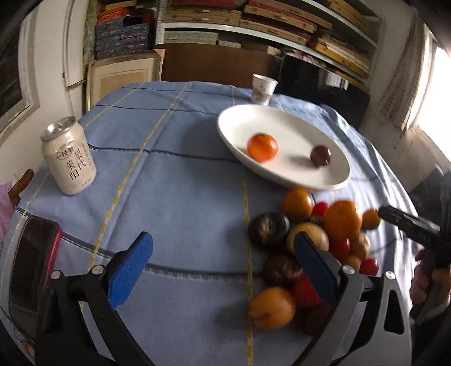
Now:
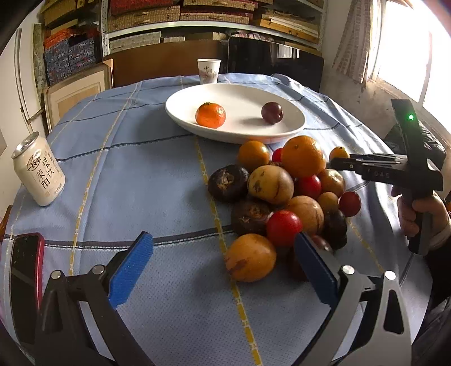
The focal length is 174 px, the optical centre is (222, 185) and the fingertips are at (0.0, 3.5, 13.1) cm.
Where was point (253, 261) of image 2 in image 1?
[275, 315]
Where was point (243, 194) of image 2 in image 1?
[280, 246]
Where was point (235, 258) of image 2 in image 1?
[260, 310]
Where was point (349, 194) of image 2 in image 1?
[370, 261]
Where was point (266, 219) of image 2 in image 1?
[296, 278]
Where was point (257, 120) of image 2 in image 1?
[305, 160]
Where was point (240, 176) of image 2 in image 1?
[281, 227]
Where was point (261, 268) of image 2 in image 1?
[279, 322]
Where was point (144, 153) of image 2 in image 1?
[187, 169]
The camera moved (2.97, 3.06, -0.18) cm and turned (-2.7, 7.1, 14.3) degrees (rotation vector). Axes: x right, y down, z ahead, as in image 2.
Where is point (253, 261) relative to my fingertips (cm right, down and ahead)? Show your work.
In image 1: (275, 315)
Lens distortion: too large to triangulate
Depth ~ 11.5 cm
Right of the camera ~ 2.2 cm
Down from the camera ~ 5.4 cm
From the fingertips = (right, down, depth) - fingertips = (2.2, 5.4, 11.5) - (0.0, 3.5, 13.1) = (2.2, 1.9, -1.6) cm
Between the fingers? maybe
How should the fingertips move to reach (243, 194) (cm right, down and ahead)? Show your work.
In image 1: (280, 246)
Lens distortion: too large to triangulate
Depth ~ 17.4 cm
Right of the camera = (x - centre x) * depth / focal length = (243 - 222) * 17.4 / 174 = 2.1 cm
Down from the camera = (y - centre y) * depth / focal length = (194 - 185) * 17.4 / 174 = 0.9 cm
From the fingertips = (right, down, depth) - fingertips = (2.1, 0.9, 17.4) - (0.0, 3.5, 13.1) = (2.1, -2.6, 4.3) cm
Between the fingers? no
